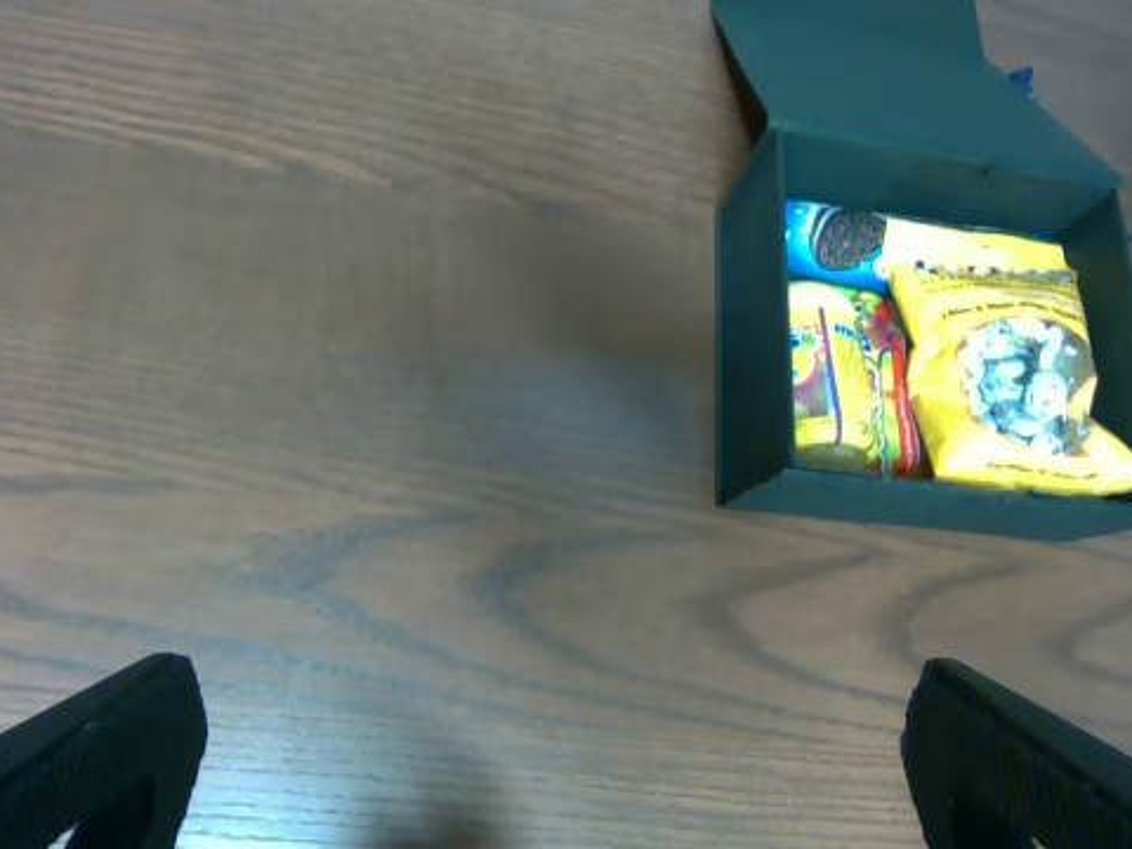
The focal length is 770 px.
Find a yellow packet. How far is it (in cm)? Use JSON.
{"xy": [1001, 362], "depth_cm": 38.1}
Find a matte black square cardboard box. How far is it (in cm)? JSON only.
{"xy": [906, 133], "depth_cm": 41.0}
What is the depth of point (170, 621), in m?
0.344
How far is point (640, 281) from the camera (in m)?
0.435
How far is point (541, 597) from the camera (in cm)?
37.1
